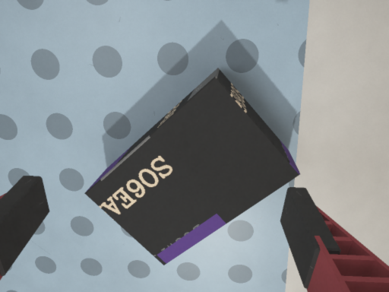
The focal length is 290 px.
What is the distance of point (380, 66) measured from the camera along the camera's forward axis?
0.668 ft

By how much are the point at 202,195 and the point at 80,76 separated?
0.436 feet

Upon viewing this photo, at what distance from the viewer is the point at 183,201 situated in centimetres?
21.0

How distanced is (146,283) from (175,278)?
0.032 m

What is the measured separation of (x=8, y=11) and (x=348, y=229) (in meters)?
0.324

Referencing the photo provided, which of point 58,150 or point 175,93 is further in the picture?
point 58,150

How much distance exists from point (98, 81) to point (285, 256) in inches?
8.86

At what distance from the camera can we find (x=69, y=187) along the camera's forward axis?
269 millimetres

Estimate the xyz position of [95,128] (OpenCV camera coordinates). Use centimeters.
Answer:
(-8.3, -1.4, 24.4)

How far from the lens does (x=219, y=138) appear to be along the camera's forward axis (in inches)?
7.43

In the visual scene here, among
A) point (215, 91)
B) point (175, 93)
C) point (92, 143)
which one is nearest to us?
point (215, 91)

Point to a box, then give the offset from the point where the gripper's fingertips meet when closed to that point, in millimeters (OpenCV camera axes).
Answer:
(193, 170), offset (11, -4, 85)

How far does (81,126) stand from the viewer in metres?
0.245

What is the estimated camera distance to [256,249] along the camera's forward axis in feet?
0.891

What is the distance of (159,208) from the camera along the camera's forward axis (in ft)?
0.702

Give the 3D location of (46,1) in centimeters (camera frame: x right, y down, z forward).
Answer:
(-10.7, -10.4, 21.2)

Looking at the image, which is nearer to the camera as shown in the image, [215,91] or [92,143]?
[215,91]

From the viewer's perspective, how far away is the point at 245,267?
0.920 ft
